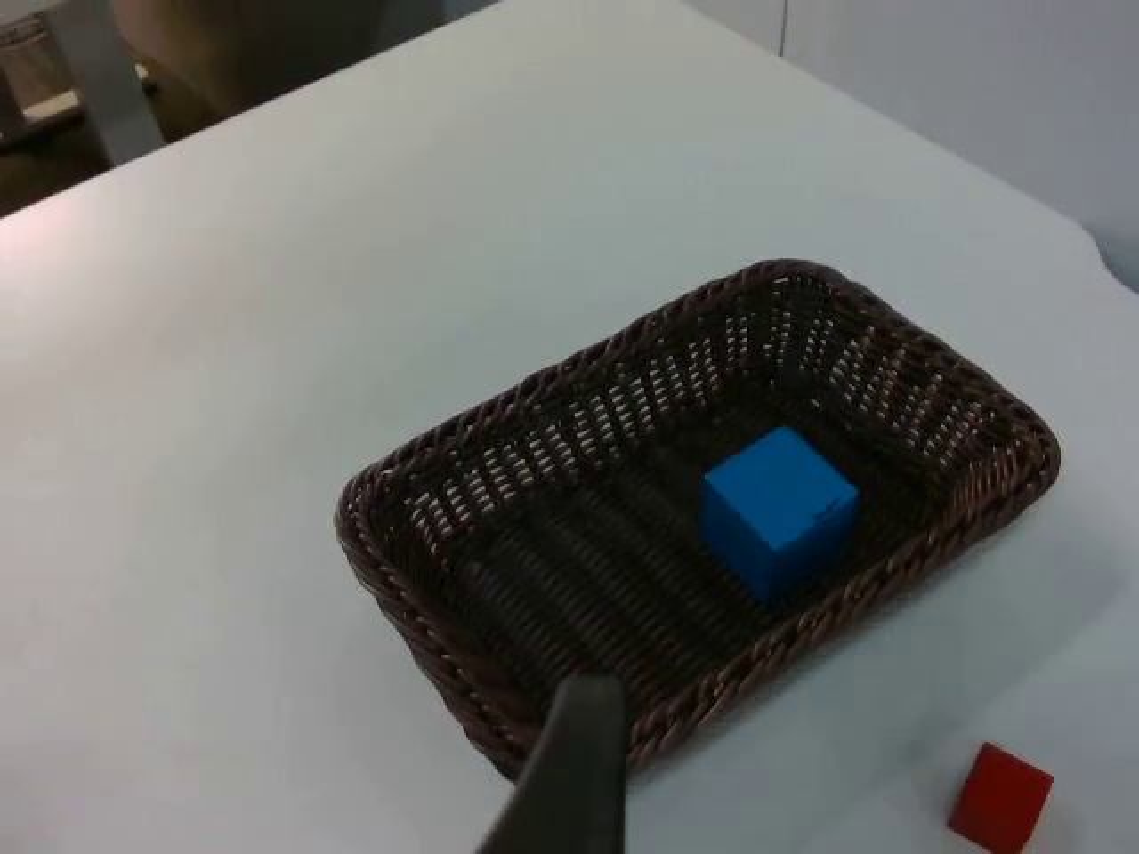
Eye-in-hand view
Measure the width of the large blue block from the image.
Probably around 6.8 centimeters.
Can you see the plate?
No.
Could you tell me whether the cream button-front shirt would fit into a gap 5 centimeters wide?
I'd need a view that shows the cream button-front shirt, and this one doesn't.
